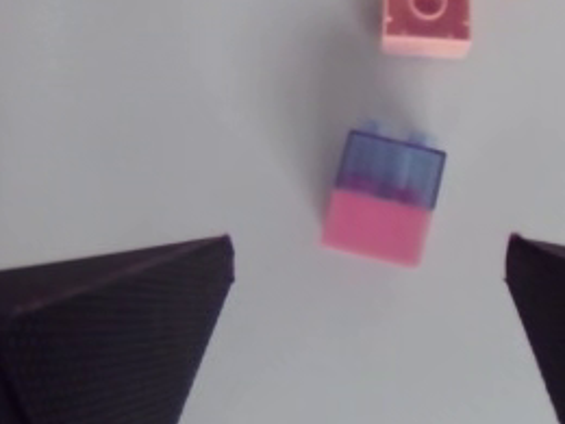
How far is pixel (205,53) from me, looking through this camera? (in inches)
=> 7.5 inches
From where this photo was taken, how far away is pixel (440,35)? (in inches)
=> 6.0 inches
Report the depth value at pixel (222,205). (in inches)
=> 7.5 inches
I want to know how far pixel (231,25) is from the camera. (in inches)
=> 7.4 inches
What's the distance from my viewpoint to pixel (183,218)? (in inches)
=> 7.6 inches
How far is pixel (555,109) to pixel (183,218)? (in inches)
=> 6.0 inches
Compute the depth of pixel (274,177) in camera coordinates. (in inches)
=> 7.3 inches
